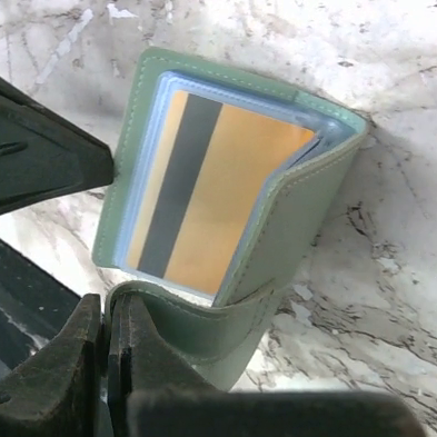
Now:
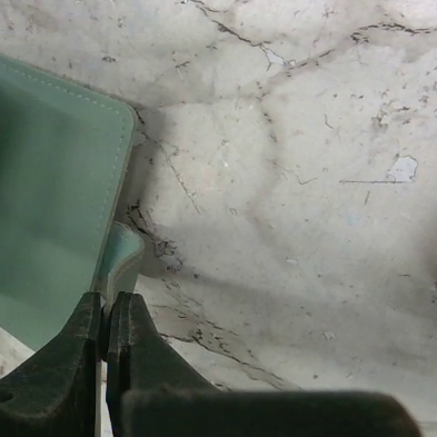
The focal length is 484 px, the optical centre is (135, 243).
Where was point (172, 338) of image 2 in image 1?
[380, 340]
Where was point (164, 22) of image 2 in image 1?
[411, 27]
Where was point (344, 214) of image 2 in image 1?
out of view
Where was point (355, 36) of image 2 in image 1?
out of view
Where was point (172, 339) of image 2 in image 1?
[380, 341]
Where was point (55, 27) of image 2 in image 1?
[292, 33]
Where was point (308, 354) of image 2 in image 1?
out of view
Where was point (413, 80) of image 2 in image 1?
out of view
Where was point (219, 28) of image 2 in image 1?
out of view
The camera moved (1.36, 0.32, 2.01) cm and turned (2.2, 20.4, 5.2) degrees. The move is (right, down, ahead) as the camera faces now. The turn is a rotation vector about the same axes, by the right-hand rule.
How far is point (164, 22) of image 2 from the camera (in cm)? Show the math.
Match in image 1: (411, 27)
Lens distortion: small
Without the rotation = (411, 27) rotated by (-2.2, -20.4, -5.2) degrees = (196, 58)
Parallax in y = 58 - 22 = 36 px
Pixels from centre = 58 - 243 = -185 px
Depth = (focal length * move down - pixels from centre * move ahead) / parallax = (484 * 0.32 - (-185) * 2.01) / 36 = (154.88 - (-371.85)) / 36 = 526.73 / 36 = 14.6 cm
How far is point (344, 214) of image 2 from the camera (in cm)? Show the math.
Match in image 1: out of view, so can't triangulate
Depth by eye: about 14.7 cm
